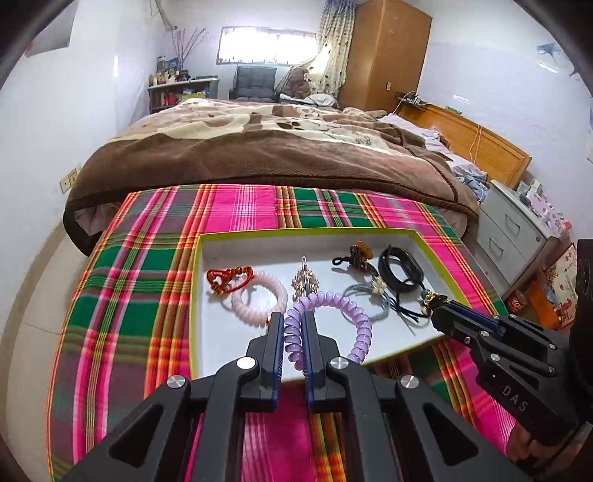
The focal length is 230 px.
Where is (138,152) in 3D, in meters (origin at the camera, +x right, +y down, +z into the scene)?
(-0.482, -0.331, 0.527)

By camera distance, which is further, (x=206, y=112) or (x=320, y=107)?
(x=320, y=107)

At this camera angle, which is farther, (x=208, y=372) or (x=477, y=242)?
(x=477, y=242)

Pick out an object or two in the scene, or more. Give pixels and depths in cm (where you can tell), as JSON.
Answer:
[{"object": "grey drawer cabinet", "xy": [515, 237]}, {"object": "purple spiral hair tie", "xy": [356, 319]}, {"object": "brown blanket", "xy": [259, 156], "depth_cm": 63.3}, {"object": "red knot ornament", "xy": [226, 278], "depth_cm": 20.6}, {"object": "pink spiral tie", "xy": [259, 293]}]

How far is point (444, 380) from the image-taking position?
16.9cm

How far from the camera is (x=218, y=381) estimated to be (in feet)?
0.21

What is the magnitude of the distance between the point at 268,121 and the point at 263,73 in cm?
183.7

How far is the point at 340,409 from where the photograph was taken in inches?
2.60

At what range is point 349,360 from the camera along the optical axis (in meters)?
0.08

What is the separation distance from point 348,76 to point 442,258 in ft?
8.80

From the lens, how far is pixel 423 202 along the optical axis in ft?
2.43

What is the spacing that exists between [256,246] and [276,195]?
139 millimetres

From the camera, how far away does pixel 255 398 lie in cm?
6.5

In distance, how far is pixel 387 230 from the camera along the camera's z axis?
27.9 centimetres

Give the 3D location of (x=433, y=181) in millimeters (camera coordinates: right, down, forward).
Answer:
(570, -316, 763)

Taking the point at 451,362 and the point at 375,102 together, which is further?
the point at 375,102

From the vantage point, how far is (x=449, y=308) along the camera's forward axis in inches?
5.57

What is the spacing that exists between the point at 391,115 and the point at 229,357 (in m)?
2.25
